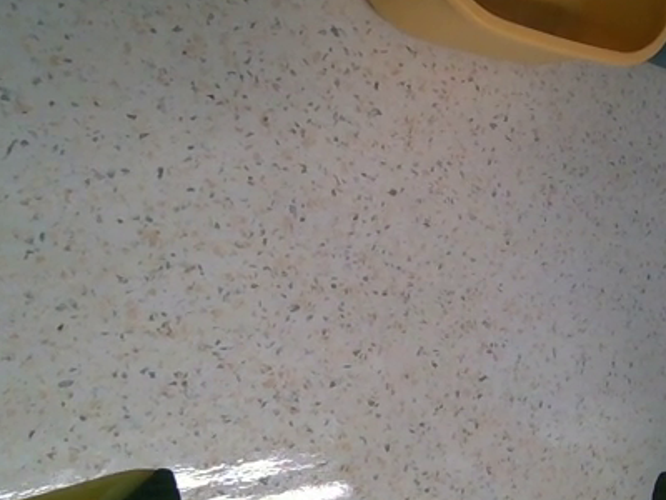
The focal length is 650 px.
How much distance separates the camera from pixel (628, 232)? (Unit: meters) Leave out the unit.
0.383
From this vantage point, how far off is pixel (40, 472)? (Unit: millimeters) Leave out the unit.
235
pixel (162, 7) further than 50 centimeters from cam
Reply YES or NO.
NO
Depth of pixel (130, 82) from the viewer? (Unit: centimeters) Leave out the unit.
24.4
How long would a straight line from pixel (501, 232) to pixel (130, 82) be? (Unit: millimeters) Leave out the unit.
191
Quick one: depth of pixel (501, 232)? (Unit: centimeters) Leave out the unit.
33.3
